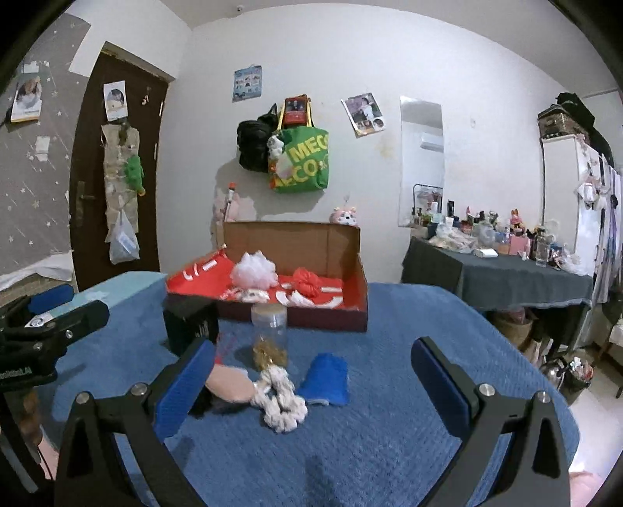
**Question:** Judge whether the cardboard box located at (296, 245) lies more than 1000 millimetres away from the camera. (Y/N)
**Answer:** N

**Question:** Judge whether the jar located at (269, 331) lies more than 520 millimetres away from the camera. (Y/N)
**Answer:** N

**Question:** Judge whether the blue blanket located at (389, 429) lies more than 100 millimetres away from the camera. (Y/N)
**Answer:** Y

